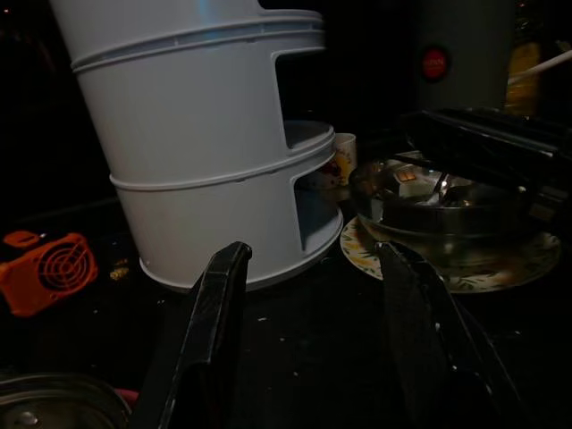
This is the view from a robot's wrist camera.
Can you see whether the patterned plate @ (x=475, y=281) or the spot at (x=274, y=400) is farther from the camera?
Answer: My answer is the patterned plate @ (x=475, y=281).
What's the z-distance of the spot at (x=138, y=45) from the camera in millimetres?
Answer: Approximately 255 millimeters.
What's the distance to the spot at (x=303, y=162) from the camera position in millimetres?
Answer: It's about 318 millimeters away.
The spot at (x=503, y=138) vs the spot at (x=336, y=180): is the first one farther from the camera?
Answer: No
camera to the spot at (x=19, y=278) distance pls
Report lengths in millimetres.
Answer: Somewhere near 324 millimeters.
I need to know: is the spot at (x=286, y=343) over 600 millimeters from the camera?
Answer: No
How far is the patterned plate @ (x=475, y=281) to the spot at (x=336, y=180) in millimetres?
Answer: Around 239 millimeters.
